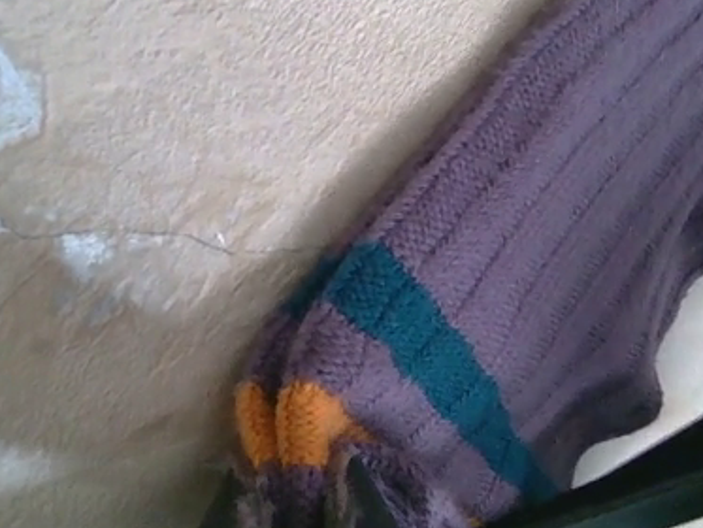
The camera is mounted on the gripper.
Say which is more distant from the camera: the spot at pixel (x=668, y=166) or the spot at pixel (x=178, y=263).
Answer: The spot at pixel (x=668, y=166).
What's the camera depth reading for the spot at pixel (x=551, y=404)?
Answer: 14.0 centimeters.
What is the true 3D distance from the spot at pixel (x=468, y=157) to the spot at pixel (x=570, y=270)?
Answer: 3.7 centimeters.
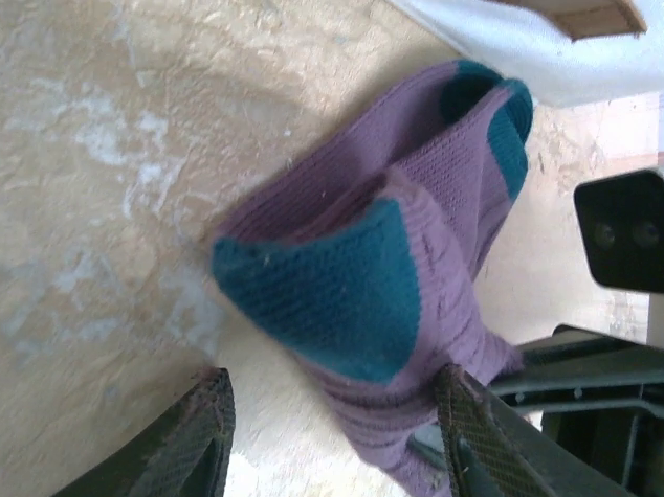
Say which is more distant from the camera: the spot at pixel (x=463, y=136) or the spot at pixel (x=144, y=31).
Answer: The spot at pixel (x=463, y=136).
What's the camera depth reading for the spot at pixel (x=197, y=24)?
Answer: 9.2 centimeters.
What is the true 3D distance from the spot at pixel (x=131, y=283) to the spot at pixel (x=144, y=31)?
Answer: 5.3 centimeters.
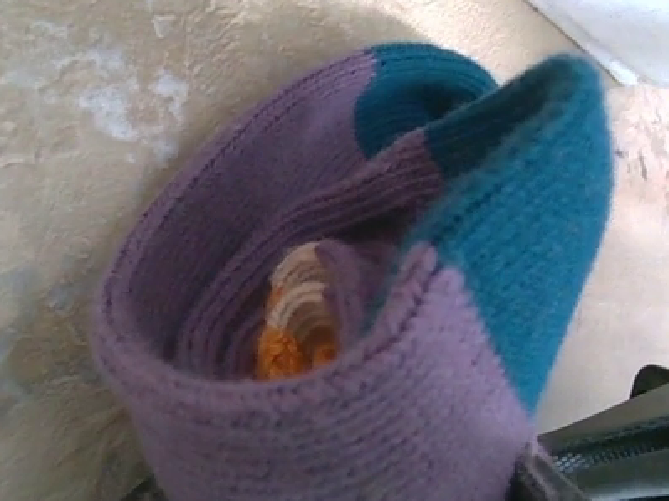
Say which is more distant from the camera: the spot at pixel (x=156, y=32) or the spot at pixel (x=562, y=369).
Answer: The spot at pixel (x=562, y=369).
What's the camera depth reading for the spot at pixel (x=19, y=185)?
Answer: 8.3 centimeters.
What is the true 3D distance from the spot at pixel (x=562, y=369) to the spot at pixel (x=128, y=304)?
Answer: 15.1 centimeters.
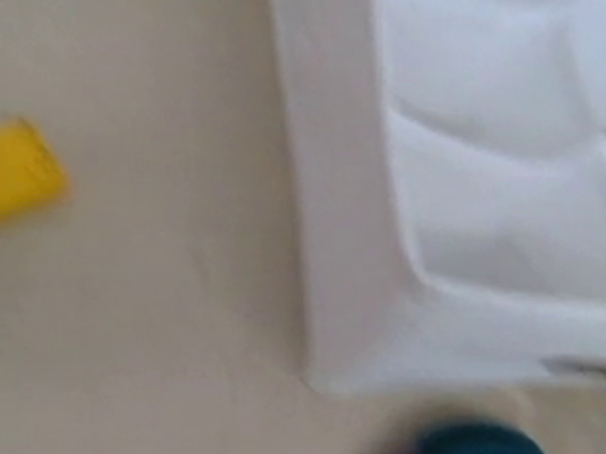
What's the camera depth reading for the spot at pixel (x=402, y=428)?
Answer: 30.0 centimeters.
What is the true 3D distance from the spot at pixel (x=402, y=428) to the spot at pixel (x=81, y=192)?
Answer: 15.1 centimeters.
